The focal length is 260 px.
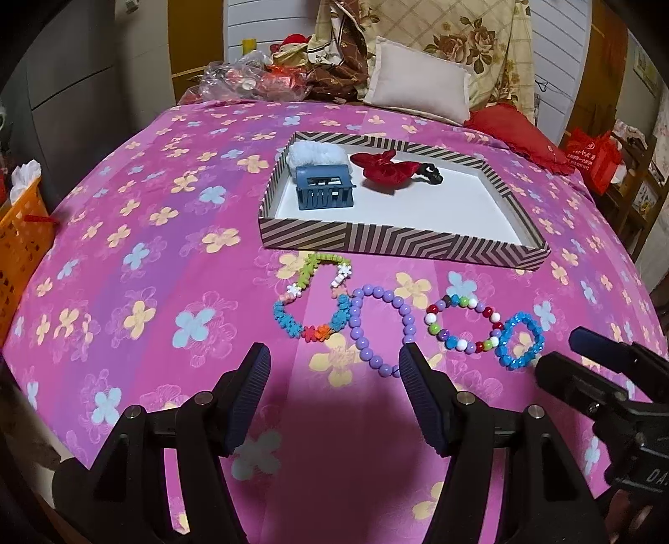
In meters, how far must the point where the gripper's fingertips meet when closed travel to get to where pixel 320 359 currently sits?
0.056

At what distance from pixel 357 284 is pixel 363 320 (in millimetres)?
37

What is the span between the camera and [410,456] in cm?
13.9

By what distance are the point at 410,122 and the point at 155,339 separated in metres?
0.668

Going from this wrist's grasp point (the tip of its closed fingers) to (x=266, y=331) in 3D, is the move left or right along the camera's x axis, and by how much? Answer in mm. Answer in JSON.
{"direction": "left", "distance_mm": 53}

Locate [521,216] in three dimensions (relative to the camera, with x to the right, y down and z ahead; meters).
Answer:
(0.261, -0.090, 0.282)

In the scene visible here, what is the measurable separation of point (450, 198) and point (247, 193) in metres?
0.278

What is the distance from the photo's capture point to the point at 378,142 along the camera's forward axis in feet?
1.185

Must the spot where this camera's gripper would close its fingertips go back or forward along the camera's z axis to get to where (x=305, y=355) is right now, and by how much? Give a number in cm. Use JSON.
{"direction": "forward", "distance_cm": 5.1}

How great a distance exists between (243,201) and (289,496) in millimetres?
302

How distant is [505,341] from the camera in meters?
0.189

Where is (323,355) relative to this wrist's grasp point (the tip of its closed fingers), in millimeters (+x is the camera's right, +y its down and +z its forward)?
(-9, 20, 53)

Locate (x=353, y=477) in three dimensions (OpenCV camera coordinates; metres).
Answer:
(0.012, 0.125, 0.130)

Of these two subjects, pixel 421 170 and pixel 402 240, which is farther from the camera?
pixel 421 170

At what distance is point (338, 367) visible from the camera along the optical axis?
0.178 m

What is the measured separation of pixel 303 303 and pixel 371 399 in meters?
0.093

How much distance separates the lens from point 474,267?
24.9cm

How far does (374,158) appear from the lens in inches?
13.72

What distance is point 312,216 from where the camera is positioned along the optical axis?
27.5cm

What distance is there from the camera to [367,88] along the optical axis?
2.481 ft

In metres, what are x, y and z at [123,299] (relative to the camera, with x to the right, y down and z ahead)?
(-0.213, 0.019, 0.194)

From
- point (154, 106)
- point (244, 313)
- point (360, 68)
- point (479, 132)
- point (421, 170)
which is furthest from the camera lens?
point (154, 106)

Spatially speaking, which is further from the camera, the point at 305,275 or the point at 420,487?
the point at 305,275

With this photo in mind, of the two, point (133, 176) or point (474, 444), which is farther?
point (133, 176)

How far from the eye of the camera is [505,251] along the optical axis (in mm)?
230

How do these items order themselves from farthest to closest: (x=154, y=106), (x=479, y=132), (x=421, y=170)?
1. (x=154, y=106)
2. (x=479, y=132)
3. (x=421, y=170)

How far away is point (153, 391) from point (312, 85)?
992 millimetres
